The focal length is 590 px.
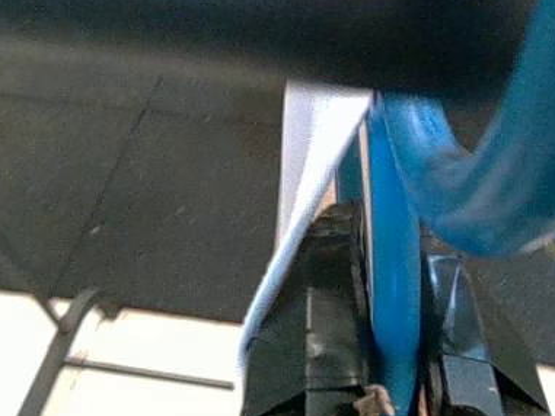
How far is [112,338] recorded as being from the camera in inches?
38.56

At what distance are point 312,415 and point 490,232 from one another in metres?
0.026

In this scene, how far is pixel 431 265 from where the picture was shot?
0.248ft

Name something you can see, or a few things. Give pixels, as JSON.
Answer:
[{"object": "blue hanger", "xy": [535, 70]}]

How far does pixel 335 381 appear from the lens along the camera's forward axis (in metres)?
0.065

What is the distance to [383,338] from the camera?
0.225 ft

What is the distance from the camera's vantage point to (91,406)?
0.922 meters

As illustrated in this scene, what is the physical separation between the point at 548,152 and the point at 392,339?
28 mm

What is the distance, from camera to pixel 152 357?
0.960 m

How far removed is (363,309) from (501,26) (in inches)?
1.45

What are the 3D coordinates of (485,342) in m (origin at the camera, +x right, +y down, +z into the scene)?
(0.025, 0.016, 0.071)

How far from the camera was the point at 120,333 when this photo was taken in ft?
3.228

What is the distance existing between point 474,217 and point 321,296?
2.4 centimetres

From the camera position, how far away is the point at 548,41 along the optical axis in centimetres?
5.0

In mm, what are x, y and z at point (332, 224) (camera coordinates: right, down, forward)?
(8, 2, 84)
